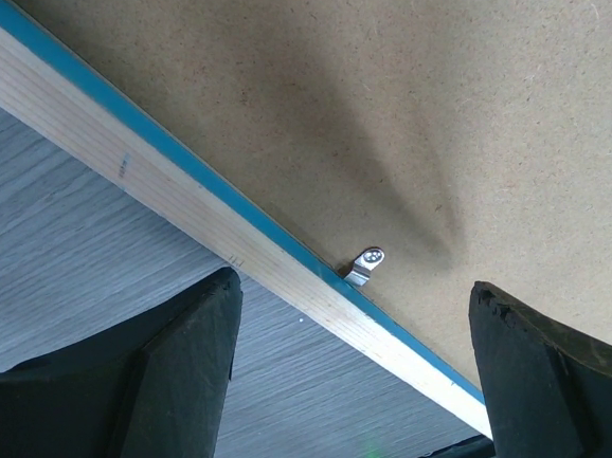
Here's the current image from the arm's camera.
Q1. If a scanner bar swept this photo starting at its right side, which would it pass over sooner, the wood rail at <182, 194> or the metal clip at <366, 263>?
A. the metal clip
B. the wood rail
A1. A.

Q2. In the picture, if the metal clip at <366, 263> slid a little to the left, would the sideways gap between the metal clip at <366, 263> and the wood rail at <182, 194> widen?
A. no
B. yes
A2. A.

